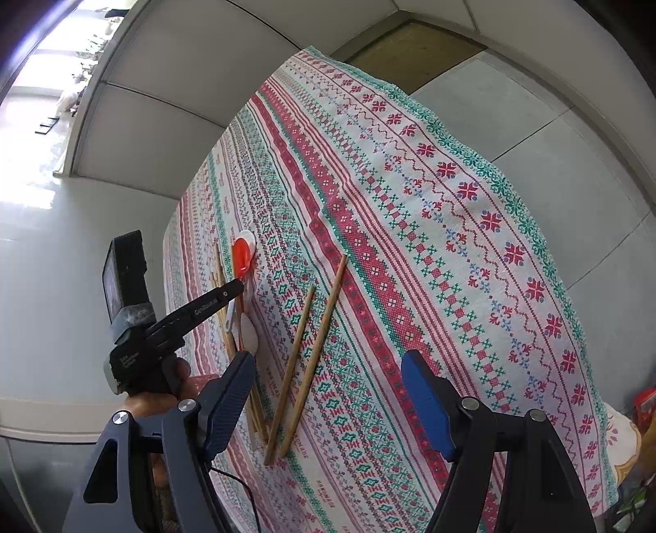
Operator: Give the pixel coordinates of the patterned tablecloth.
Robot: <410, 246>
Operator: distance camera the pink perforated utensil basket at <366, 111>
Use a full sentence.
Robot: This image doesn't seem to have a pink perforated utensil basket in it.
